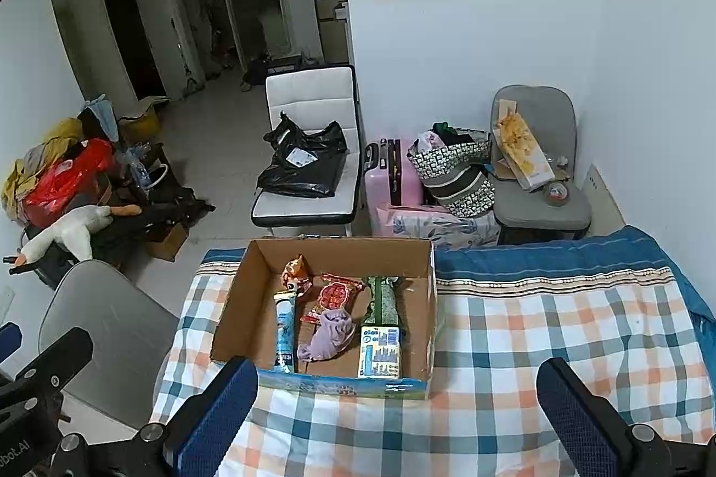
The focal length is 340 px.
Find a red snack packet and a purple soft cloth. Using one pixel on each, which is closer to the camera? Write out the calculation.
Red snack packet: at (333, 297), depth ≈ 59.6 cm
Purple soft cloth: at (330, 335), depth ≈ 51.4 cm
Compare the depths: 51.4 < 59.6
Closer to the camera: purple soft cloth
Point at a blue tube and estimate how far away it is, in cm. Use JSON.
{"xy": [285, 329], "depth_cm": 54.7}
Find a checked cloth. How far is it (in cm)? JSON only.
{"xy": [535, 339], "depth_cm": 54.8}
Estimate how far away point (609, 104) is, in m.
0.958
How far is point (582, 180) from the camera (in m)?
1.258
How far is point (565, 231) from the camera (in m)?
1.202
